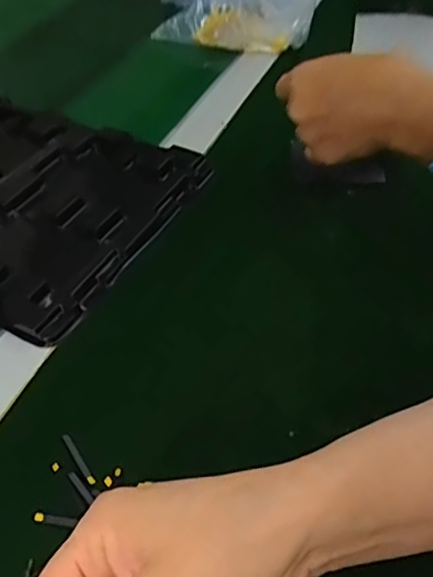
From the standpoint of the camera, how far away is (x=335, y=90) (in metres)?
0.386

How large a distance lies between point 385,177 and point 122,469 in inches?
12.58

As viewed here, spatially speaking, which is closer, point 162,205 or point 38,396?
point 38,396

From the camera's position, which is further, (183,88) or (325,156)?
(183,88)

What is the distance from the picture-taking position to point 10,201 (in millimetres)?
469

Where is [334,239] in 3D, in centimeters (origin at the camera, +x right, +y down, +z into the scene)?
(8.9, -3.7, 42.7)

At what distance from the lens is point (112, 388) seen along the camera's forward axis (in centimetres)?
34.6

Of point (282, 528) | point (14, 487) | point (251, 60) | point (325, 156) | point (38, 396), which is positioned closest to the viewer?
point (282, 528)

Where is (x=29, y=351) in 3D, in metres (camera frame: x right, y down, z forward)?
(-0.121, 0.040, 0.370)

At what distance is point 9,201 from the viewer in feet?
1.539

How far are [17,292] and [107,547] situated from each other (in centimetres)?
22.1

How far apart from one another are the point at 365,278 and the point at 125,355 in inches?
6.92

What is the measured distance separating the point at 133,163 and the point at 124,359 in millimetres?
214

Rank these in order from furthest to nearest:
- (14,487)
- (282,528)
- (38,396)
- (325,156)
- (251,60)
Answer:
(251,60) → (325,156) → (38,396) → (14,487) → (282,528)

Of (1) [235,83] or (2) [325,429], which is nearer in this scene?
(2) [325,429]

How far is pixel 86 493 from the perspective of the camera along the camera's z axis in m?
0.302

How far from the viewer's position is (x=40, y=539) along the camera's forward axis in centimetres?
28.8

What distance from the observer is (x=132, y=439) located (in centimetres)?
32.1

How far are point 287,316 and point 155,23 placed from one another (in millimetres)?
521

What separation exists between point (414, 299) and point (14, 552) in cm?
29.4

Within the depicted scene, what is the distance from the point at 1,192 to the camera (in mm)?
476

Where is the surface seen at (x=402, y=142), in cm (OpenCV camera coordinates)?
(12.4, -9.8, 37.8)

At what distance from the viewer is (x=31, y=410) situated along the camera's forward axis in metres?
0.341
